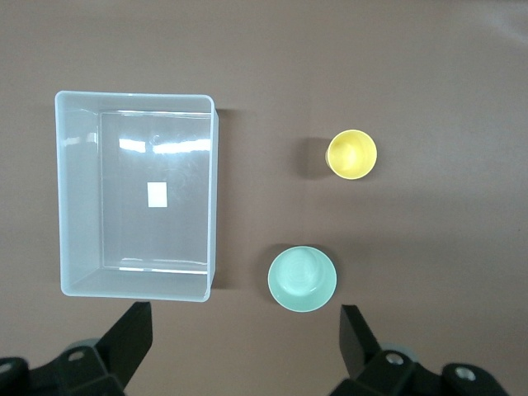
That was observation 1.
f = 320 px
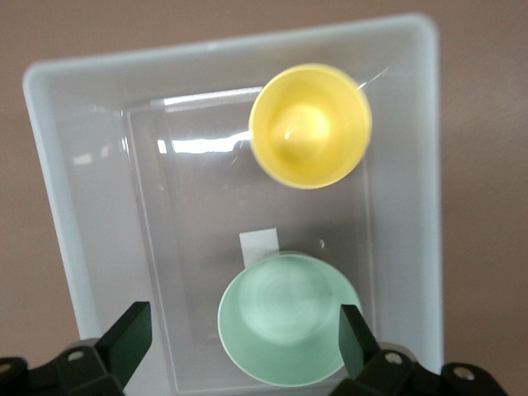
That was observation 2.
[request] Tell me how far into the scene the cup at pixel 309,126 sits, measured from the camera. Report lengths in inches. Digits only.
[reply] 11.2
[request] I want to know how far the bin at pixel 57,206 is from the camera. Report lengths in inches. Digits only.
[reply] 8.0
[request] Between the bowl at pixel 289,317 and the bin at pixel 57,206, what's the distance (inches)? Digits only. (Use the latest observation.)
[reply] 8.7
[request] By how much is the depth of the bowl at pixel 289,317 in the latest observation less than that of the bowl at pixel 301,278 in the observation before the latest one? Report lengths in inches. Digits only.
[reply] 11.4
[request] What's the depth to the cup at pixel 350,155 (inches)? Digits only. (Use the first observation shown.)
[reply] 22.7
